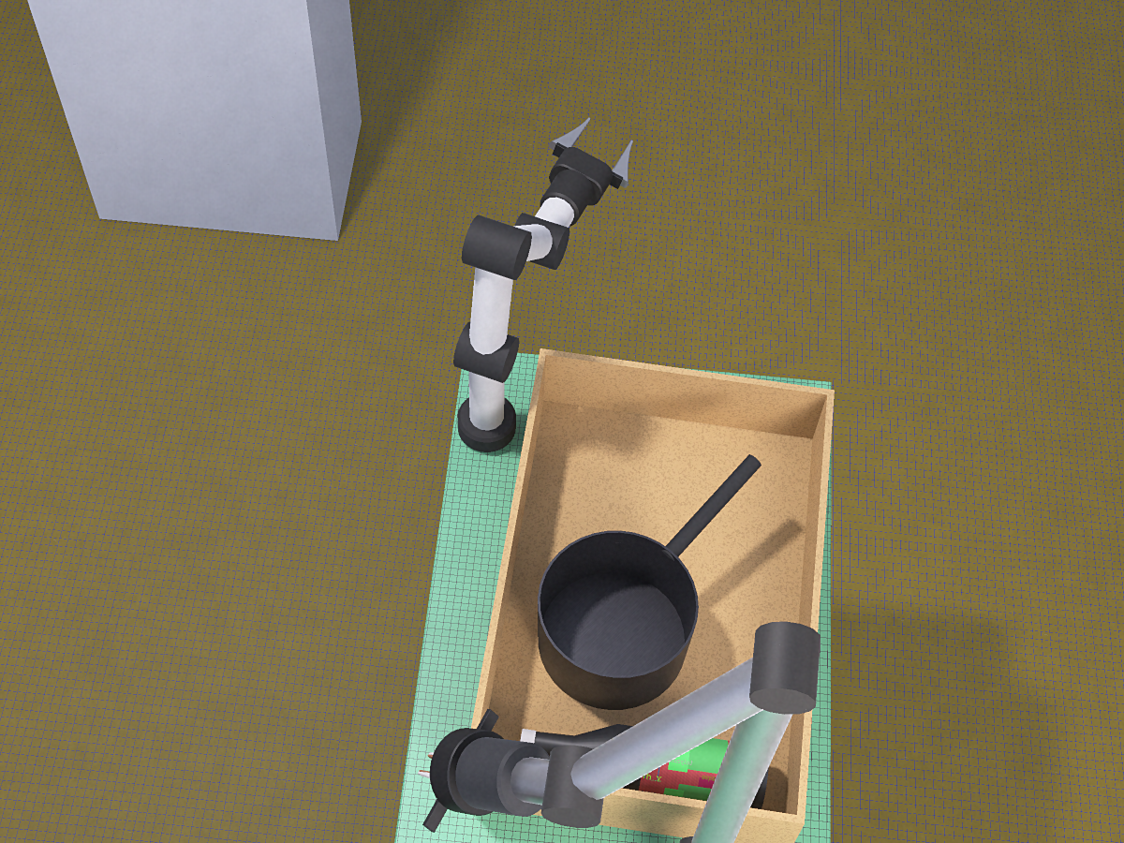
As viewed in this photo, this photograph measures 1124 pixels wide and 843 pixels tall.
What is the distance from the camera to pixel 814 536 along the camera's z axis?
83.16 inches

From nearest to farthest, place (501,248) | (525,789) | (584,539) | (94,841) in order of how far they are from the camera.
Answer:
(525,789), (501,248), (584,539), (94,841)

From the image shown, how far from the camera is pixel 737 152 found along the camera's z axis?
357.7 centimetres

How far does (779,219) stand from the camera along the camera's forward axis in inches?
137.19

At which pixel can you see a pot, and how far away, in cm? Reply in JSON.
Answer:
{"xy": [624, 610], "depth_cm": 214.5}

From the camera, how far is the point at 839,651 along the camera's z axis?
2977mm

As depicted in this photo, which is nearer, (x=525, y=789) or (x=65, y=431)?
(x=525, y=789)

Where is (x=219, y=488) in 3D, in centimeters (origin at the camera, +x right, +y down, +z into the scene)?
(-64.9, 12.7, 310.2)

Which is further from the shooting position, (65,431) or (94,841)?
(65,431)

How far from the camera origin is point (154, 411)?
3.184 m

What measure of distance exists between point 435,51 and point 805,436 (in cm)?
175.9

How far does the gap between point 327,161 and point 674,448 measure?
4.025 ft

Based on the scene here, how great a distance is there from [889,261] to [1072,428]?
1.688 feet

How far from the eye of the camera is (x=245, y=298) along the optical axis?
10.923ft

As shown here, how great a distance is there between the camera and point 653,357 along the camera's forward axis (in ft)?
10.800

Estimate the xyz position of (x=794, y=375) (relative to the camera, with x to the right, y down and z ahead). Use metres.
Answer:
(0.467, -0.093, 3.282)

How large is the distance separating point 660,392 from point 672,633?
1.108 ft

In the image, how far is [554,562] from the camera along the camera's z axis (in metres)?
2.060
